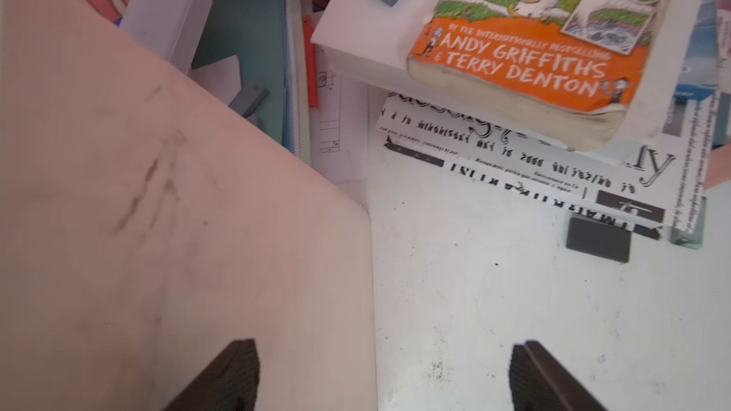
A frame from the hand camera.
Q1. The orange paperback: left or right of the hand?
a. left b. right
A1. b. right

Q2. depth of the orange paperback
a. 0.202 m b. 0.390 m
A2. a. 0.202 m

Q3. Tell me the up/down offset of the orange paperback relative to the end effector's line of sight in the wrist image.
a. 0.084 m up b. 0.084 m down
A3. a. 0.084 m up

